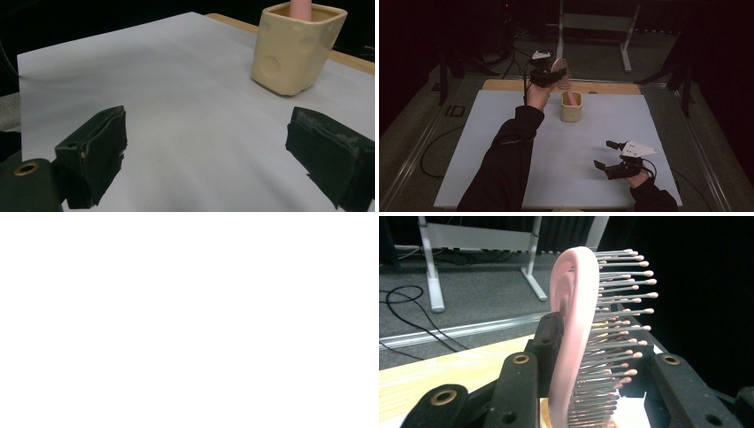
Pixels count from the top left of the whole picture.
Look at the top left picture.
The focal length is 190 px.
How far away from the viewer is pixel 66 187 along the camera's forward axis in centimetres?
6.3

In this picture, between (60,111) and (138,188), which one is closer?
(138,188)

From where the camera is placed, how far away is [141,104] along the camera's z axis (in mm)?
289

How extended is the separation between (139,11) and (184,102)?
67.2cm

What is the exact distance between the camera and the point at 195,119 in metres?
0.26

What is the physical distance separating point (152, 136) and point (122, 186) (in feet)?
0.22

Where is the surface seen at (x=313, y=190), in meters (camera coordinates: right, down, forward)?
(0.118, 0.080, 0.181)

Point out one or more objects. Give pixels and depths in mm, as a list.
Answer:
- pink handle (300, 8): 268 mm
- cup (292, 53): 239 mm

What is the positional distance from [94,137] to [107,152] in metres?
0.01

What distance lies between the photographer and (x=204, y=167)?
20.5 centimetres

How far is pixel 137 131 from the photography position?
249mm

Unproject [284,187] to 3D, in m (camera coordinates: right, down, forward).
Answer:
(0.092, 0.078, 0.185)

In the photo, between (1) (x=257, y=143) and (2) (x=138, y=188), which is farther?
(1) (x=257, y=143)

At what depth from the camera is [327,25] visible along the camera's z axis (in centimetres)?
22.0

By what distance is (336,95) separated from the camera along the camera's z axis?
0.937 ft

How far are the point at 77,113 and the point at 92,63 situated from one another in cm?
15.6

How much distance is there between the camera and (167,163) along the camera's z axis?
0.21m

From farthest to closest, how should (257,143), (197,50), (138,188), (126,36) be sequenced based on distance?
(126,36) → (197,50) → (257,143) → (138,188)
